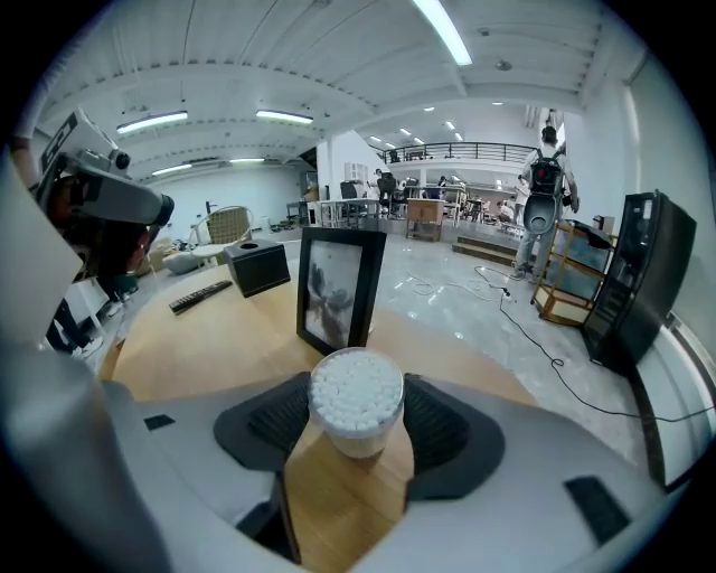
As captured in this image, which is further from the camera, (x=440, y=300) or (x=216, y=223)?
(x=216, y=223)

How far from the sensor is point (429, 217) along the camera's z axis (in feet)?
9.145

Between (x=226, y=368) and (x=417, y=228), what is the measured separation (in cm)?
368.3

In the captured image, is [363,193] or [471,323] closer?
[471,323]

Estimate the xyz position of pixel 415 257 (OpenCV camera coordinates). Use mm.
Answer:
(745, -407, 2096)

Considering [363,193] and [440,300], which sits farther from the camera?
[363,193]

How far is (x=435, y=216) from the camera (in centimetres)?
270.0

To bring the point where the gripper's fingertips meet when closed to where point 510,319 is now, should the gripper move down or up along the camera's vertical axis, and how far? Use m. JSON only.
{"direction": "down", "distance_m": 0.158}

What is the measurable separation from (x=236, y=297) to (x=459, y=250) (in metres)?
2.834

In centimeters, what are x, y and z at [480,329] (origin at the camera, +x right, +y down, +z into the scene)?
(74.7, 24.6, 88.2)

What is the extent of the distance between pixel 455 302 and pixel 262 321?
4.131 feet

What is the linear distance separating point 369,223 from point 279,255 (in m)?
4.107

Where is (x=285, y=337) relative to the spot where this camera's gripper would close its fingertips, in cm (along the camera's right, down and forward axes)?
(-10.3, 2.0, 13.3)

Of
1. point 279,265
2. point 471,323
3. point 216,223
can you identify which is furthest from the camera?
point 216,223

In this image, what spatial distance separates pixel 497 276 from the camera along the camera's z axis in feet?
5.100

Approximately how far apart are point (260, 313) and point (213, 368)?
5.24 inches

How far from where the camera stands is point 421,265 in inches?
72.63

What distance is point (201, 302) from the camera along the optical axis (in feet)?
1.062

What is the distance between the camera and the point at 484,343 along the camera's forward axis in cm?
78.6

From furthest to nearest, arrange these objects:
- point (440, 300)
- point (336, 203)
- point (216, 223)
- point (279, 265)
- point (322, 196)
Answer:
1. point (322, 196)
2. point (336, 203)
3. point (216, 223)
4. point (440, 300)
5. point (279, 265)

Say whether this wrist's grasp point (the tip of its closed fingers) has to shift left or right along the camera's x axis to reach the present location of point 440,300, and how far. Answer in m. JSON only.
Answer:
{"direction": "right", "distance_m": 0.623}

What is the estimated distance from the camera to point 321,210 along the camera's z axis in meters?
4.523

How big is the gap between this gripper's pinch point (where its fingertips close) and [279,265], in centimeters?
35.6

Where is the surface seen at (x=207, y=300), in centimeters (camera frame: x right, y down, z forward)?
(-37.0, 2.7, 33.2)

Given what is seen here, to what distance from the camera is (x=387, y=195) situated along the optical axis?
3.942m

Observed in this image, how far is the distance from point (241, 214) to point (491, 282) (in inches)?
114.71

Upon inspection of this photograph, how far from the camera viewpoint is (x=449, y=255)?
87.50 inches
